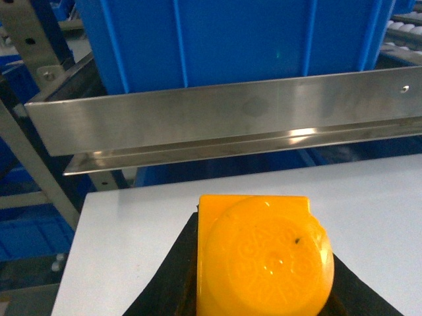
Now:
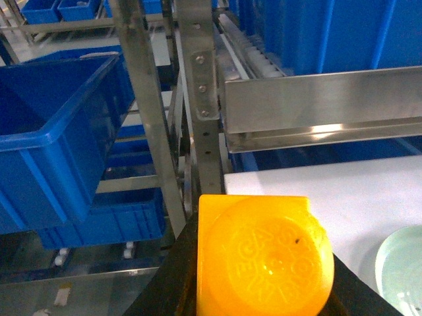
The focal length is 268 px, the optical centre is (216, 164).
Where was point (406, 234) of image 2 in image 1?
hidden
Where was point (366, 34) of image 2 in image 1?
[164, 52]
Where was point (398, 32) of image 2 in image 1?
[199, 50]
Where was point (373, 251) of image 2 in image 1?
hidden
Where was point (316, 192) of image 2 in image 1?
[173, 213]
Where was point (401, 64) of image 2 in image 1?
[217, 82]
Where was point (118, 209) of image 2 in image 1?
[34, 222]
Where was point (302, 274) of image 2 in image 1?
on the gripper
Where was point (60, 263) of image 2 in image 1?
out of view
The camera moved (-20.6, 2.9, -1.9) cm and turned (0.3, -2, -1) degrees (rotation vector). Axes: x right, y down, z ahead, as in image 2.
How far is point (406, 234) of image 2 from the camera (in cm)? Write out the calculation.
In image 1: hidden, so can't triangulate
Depth by eye ≈ 33.4 cm
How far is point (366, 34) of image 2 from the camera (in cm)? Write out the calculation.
In image 1: (164, 52)
Lens distortion: small
Without the rotation = (164, 52) rotated by (-0.3, 2, 1) degrees = (176, 54)
Disparity in x = 176 − 366 = -190 px
Pixels from centre = 176 − 216 = -40 px
Depth = (focal length × move right − pixels from centre × move ahead) ÷ disparity = (268 × (-20.6) − (-40) × (-1.9)) ÷ (-190) = (-5520.8 − 76) ÷ (-190) = -5596.8 ÷ (-190) = 29.5 cm
